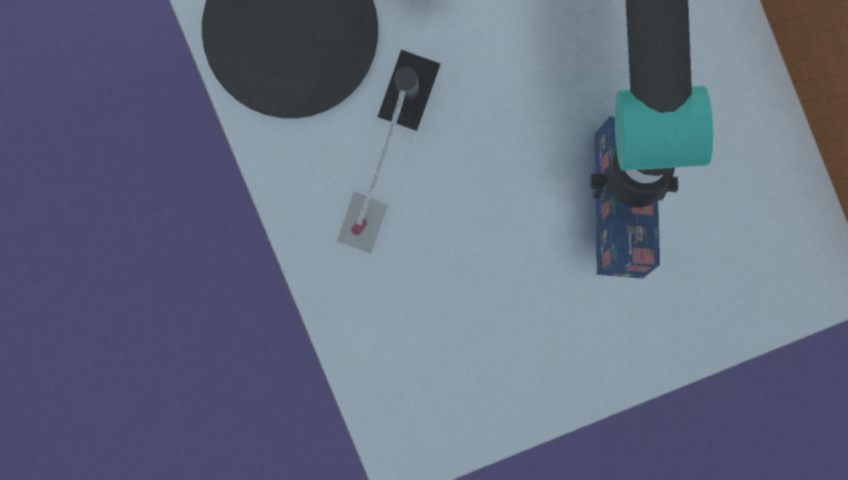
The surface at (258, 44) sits 2.40m from the camera.
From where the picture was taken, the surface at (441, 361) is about 2.43m away.
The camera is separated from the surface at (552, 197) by 2.42m.
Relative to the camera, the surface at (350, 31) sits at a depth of 2.40m.
